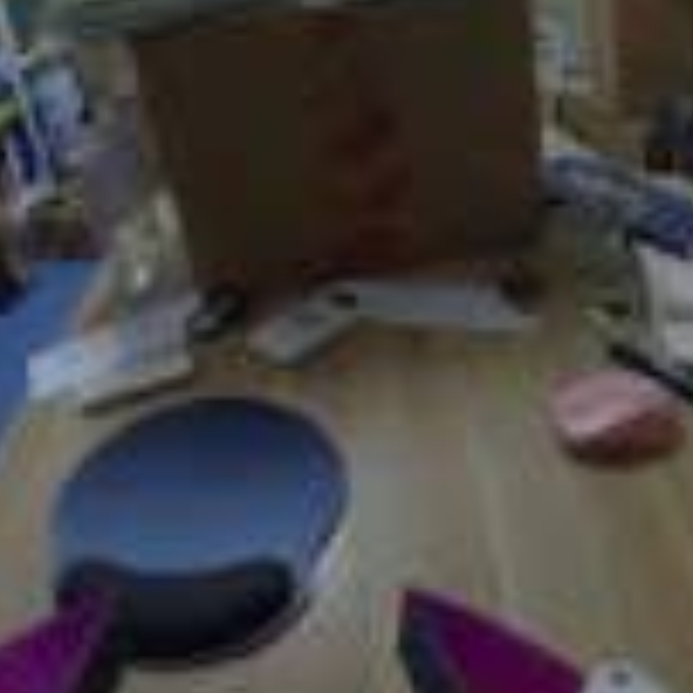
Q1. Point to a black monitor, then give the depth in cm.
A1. The camera can't see the black monitor from here.

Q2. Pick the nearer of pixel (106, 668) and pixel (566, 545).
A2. Pixel (106, 668).

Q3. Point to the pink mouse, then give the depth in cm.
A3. (620, 415), 41.6 cm

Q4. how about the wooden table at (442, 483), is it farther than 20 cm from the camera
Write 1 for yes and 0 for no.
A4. 1

